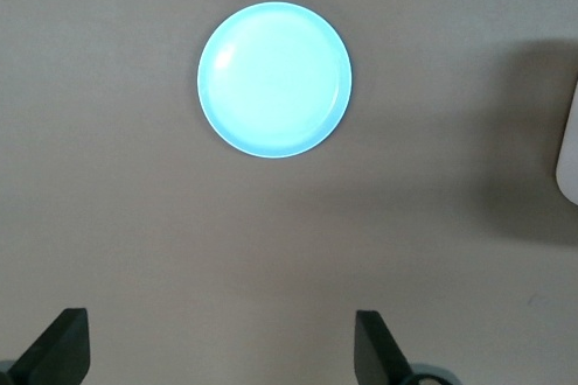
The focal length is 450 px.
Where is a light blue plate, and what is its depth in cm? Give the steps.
Location: (273, 77)
Endpoints: (274, 2), (274, 158)
Apparent size = 158 − 2 = 156 px
Actual size ≈ 18.7 cm
Depth = focal length × actual size ÷ apparent size = 450 × 18.7 ÷ 156 = 53.9 cm
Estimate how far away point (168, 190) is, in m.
0.597
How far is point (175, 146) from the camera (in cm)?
58.5
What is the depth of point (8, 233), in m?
0.616
